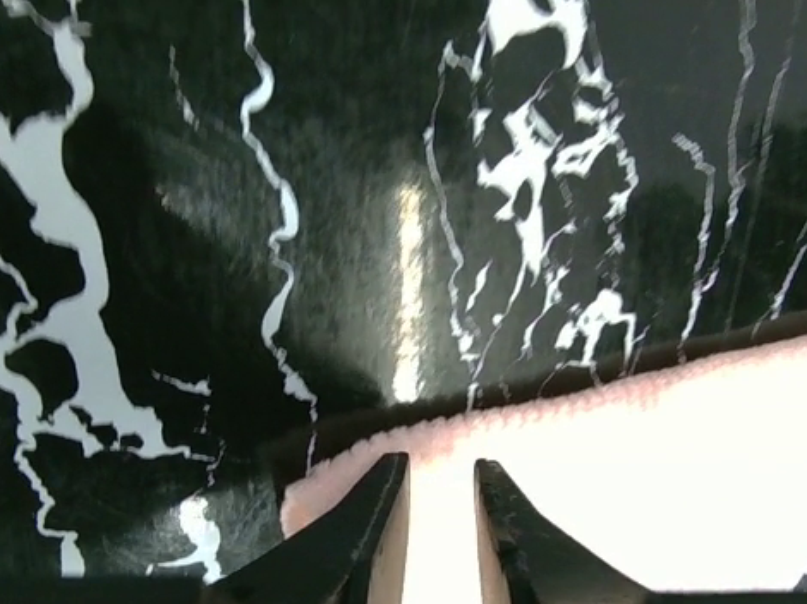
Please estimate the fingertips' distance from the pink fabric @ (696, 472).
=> 11.6 centimetres.
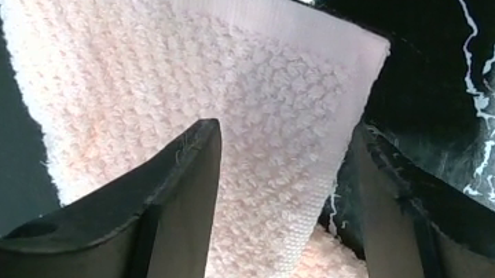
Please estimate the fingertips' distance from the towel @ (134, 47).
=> 5.1 centimetres.
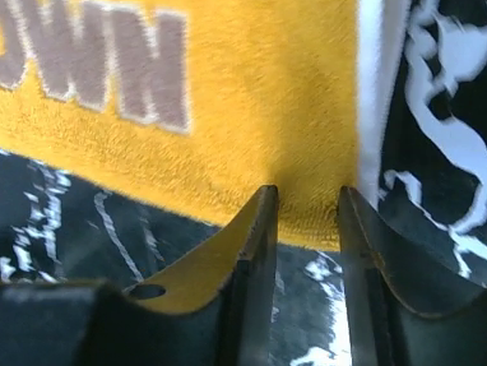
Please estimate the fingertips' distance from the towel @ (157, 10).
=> 7.1 centimetres.
